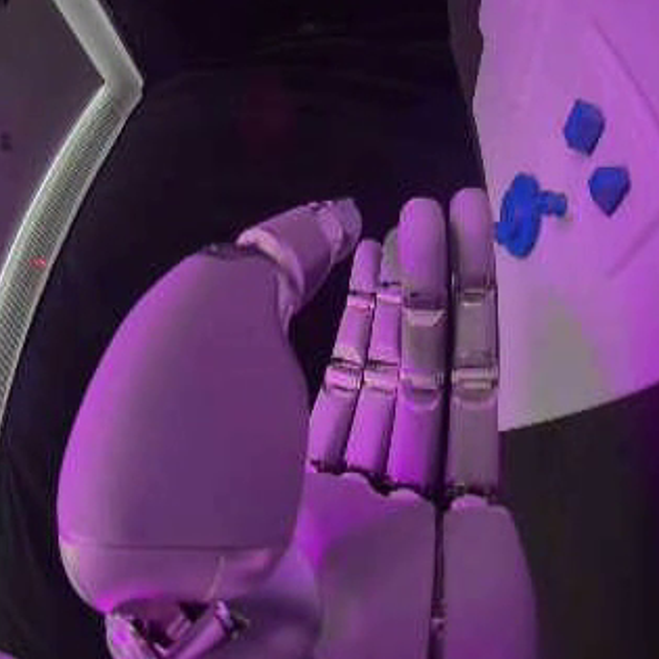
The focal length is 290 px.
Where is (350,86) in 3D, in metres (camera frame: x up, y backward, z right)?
(0.603, -0.755, 0.085)

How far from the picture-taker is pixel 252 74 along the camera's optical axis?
0.880 m

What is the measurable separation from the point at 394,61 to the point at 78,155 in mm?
1474

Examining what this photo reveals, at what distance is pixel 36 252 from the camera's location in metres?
0.825

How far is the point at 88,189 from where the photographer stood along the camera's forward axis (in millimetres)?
970

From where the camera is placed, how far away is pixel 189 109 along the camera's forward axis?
915 millimetres

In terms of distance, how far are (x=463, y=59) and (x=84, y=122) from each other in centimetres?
162.9

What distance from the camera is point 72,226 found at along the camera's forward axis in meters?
0.932

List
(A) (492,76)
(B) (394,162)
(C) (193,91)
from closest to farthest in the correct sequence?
(A) (492,76) < (B) (394,162) < (C) (193,91)

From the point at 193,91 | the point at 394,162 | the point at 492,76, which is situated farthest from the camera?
the point at 193,91

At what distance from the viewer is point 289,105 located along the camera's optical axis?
78.8cm

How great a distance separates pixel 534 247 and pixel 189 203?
88.6 cm

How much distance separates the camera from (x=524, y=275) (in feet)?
0.740

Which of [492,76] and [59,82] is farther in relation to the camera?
[59,82]

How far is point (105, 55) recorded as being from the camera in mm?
919

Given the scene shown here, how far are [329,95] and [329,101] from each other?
0.027 m

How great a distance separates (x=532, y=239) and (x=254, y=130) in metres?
0.853

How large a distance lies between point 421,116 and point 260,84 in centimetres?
58.3

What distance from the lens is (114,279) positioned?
0.786 metres

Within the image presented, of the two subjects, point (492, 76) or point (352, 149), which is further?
point (352, 149)

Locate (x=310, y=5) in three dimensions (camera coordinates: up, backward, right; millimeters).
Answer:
(987, -792, -29)

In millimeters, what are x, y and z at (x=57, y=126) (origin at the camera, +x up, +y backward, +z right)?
(805, -811, -1323)
